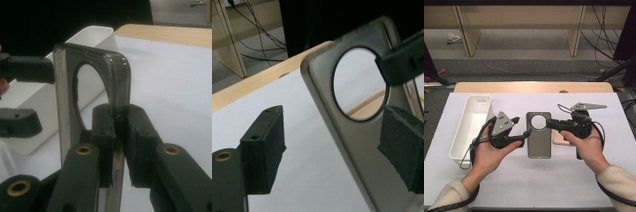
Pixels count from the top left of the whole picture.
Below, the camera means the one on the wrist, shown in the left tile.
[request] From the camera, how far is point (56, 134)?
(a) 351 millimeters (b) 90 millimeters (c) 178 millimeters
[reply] a
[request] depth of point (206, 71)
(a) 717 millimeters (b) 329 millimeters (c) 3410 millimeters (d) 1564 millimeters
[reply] b
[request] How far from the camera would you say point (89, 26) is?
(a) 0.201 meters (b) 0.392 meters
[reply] b
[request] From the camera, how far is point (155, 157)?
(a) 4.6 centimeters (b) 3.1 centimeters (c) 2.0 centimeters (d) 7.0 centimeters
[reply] d
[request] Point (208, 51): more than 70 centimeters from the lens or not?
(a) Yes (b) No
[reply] b
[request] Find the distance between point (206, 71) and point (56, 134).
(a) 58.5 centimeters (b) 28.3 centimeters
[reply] b
